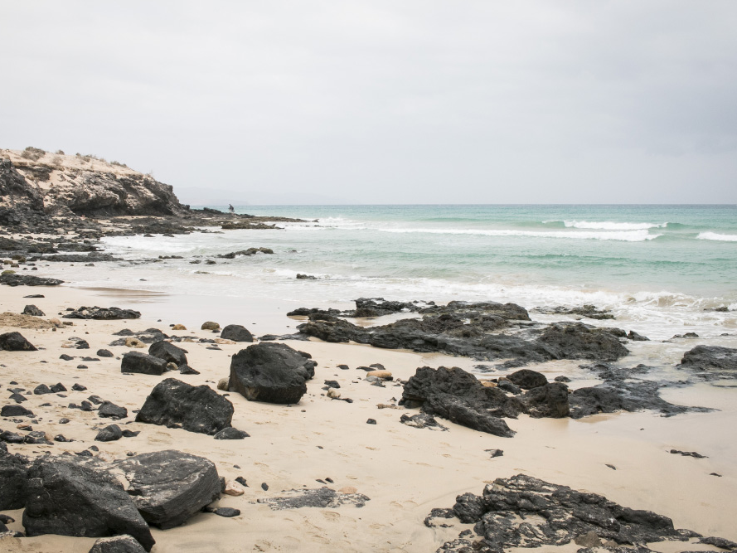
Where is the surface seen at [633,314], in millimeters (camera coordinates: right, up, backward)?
(5851, -843, -12715)

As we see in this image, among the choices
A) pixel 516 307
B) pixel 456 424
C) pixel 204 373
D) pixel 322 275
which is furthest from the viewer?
pixel 322 275

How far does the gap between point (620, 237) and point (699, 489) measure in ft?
125

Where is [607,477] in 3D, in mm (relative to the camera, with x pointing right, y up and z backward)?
(1830, -1546, -4414)

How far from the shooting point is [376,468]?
13.6 ft

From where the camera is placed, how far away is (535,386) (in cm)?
669

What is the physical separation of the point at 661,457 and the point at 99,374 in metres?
5.42

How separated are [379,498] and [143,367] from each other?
358 centimetres

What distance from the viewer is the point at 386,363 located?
26.7 feet

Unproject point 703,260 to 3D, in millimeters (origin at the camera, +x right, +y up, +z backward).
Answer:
(13317, 626, -22982)

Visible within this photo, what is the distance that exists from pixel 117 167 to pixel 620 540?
5219 centimetres

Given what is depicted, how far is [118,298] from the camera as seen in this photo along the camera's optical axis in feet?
42.1

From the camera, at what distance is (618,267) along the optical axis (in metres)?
20.4

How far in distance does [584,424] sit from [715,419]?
59.9 inches

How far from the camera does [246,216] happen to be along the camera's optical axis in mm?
56705

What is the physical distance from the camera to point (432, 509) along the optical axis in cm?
351

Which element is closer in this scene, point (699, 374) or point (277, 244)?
point (699, 374)

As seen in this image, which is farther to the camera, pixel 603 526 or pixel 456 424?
pixel 456 424

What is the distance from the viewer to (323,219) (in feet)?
235

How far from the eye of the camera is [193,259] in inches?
915

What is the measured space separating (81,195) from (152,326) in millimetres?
34801

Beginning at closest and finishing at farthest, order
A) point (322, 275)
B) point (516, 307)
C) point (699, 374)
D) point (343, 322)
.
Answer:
point (699, 374), point (343, 322), point (516, 307), point (322, 275)

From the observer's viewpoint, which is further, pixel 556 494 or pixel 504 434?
pixel 504 434
